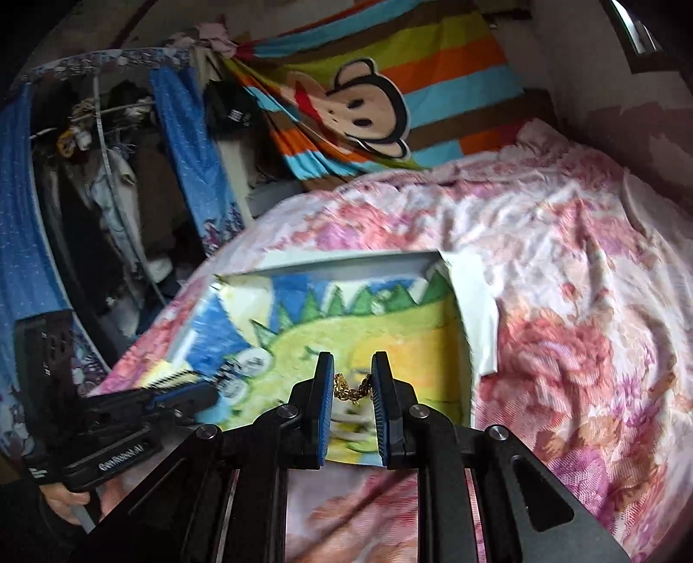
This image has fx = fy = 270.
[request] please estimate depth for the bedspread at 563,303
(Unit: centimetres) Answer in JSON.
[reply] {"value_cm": 24.1}
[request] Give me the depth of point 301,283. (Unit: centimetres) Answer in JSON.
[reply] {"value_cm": 37.2}
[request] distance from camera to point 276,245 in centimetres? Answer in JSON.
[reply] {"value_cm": 49.3}
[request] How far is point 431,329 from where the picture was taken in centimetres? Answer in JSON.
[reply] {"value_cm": 26.1}
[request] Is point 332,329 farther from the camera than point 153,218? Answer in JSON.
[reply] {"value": false}
